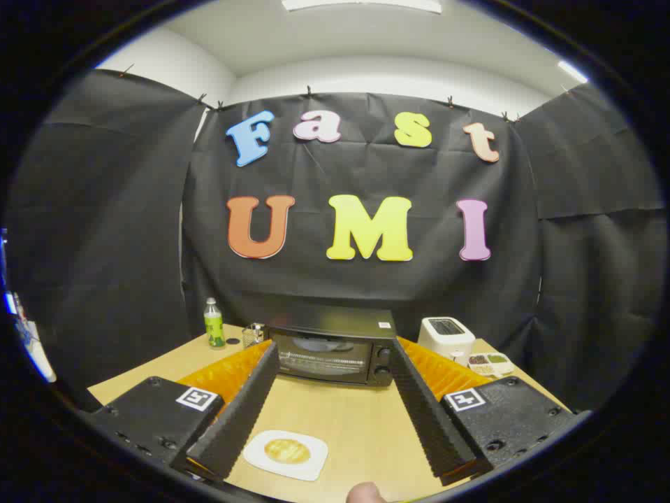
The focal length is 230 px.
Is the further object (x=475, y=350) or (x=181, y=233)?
(x=181, y=233)

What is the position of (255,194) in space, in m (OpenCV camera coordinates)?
(-0.356, -0.297, 0.955)

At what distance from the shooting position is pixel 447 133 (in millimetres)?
894

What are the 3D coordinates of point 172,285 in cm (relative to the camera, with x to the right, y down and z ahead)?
(-74.3, 16.7, 84.6)

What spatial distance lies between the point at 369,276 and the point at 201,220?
79.6 centimetres

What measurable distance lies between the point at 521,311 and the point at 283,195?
1292 mm

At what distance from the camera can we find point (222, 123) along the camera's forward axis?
3.182 feet

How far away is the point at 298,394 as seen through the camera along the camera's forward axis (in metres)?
0.463

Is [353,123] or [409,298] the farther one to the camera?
[353,123]

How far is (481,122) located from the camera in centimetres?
85.6

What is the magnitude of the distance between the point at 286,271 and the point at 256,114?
96.2 centimetres

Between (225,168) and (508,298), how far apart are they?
152.1 centimetres

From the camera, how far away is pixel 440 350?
470 millimetres

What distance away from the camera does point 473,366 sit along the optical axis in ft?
1.684

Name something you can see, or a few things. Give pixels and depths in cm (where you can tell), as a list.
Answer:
- small wire holder (253, 336)
- toaster oven (331, 345): 46.8 cm
- green bottle (214, 323): 62.4 cm
- small divided dish (490, 362): 51.2 cm
- white toaster (447, 336): 49.5 cm
- tabletop (360, 418): 36.4 cm

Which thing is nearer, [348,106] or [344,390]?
[344,390]

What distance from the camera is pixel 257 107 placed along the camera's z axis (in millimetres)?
961

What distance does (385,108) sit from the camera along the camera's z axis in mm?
919
